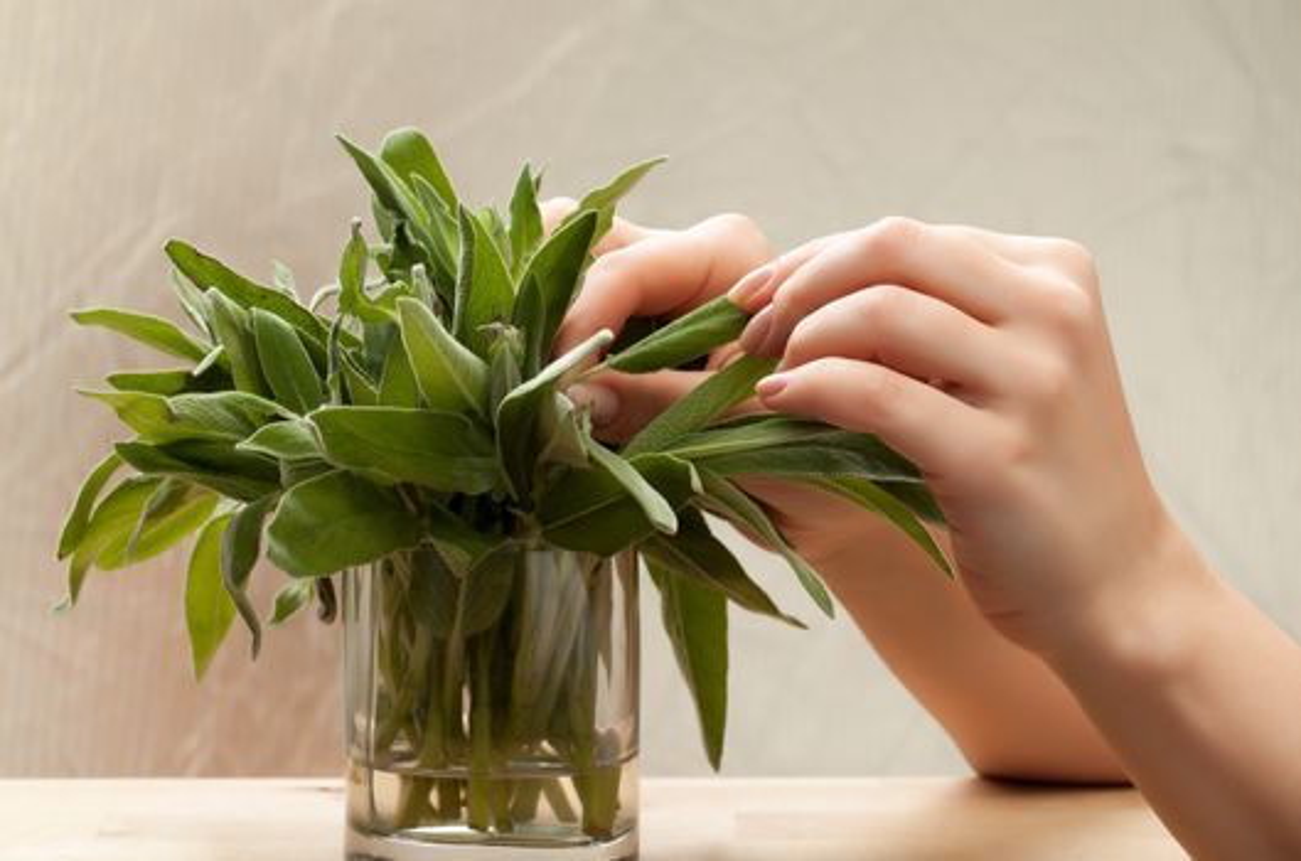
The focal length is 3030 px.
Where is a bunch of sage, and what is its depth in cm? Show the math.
Pixel: (443, 431)
Edge pixels: (89, 394), (916, 476)
Size in pixels = sqrt((916 - 89)^2 + (476 - 394)^2) = 831 px
Real size ≈ 21.5 cm
Distance = focal length * real size / size in pixels = 3030 * 21.5 / 831 = 78.4 cm
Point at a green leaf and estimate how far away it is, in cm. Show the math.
Pixel: (793, 451)
Edge pixels: (672, 444), (916, 468)
Size in pixels = sqrt((916 - 672)^2 + (468 - 444)^2) = 245 px
Real size ≈ 6.4 cm
Distance = focal length * real size / size in pixels = 3030 * 6.4 / 245 = 79.2 cm
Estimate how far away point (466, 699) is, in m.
0.78
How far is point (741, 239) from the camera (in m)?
0.92
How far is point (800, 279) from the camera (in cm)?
80.4
